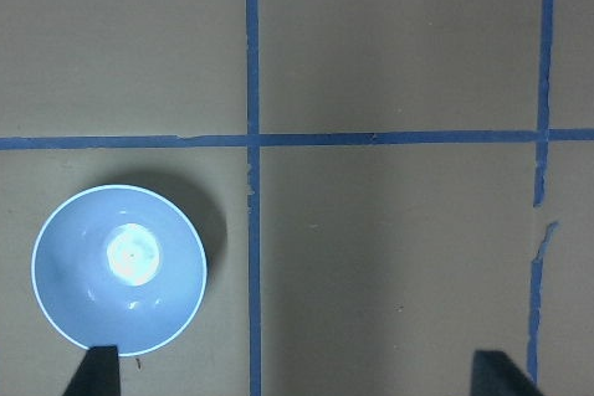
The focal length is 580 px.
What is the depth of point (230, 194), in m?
0.491
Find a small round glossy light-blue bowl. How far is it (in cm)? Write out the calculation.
Pixel: (118, 257)
Endpoints: (33, 252), (204, 286)
Size in pixels = √((204 − 33)² + (286 − 252)²) = 174 px
Real size ≈ 13.7 cm
Distance = focal length × real size ÷ size in pixels = 580 × 13.7 ÷ 174 = 45.7 cm
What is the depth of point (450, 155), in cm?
48.1
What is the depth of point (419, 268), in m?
0.493
